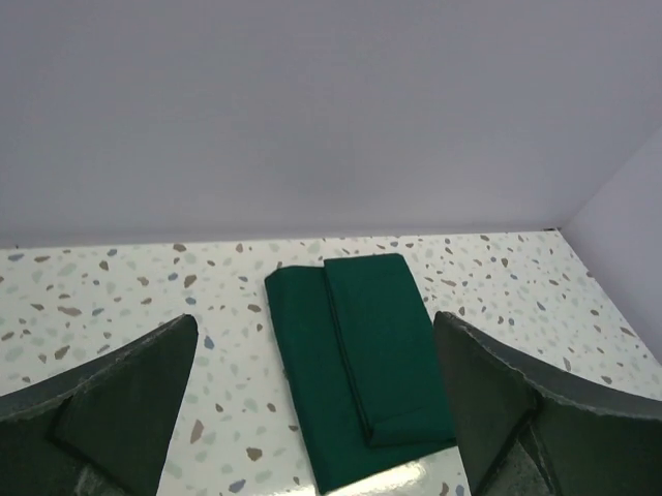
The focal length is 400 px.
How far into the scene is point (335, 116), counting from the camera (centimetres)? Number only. 56
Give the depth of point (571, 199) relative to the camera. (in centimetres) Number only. 88
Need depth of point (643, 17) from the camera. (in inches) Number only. 22
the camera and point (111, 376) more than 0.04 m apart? yes
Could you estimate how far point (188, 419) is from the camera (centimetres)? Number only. 49
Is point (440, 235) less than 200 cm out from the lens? yes
